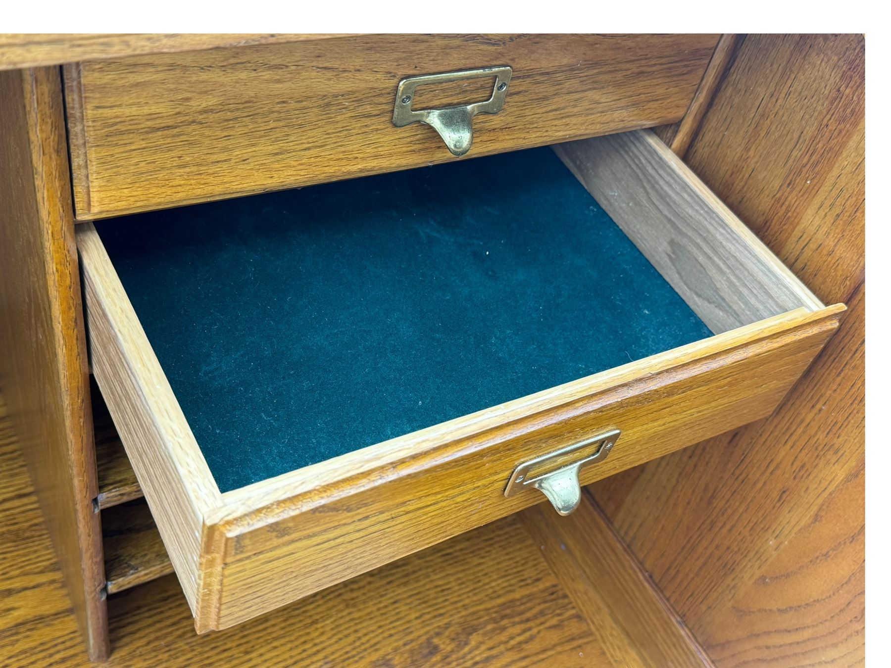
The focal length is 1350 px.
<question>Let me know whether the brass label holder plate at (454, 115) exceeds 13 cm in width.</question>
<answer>nope</answer>
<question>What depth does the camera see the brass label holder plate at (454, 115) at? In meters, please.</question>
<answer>0.773 m</answer>
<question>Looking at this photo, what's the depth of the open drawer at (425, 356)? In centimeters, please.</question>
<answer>81.4 cm</answer>
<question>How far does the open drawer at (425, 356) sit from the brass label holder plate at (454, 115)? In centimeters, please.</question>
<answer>14.5 cm</answer>
